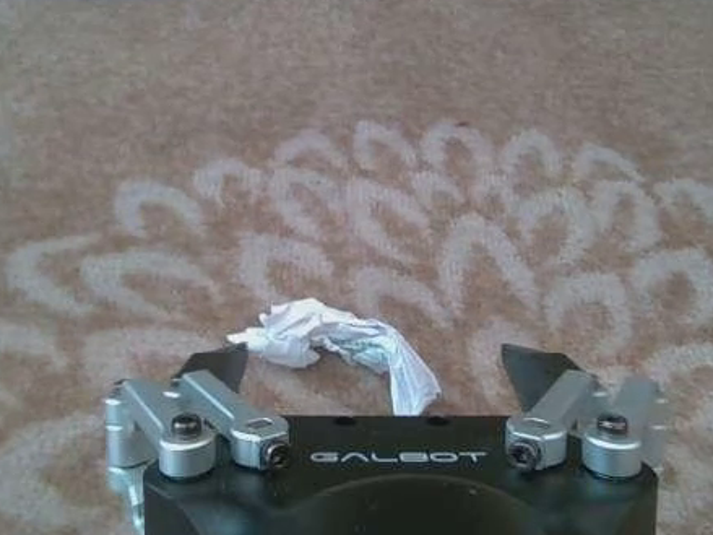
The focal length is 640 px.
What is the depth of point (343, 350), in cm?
24.1
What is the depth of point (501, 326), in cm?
26.3
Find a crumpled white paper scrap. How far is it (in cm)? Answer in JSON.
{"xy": [328, 340], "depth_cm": 24.2}
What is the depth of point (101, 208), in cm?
30.5
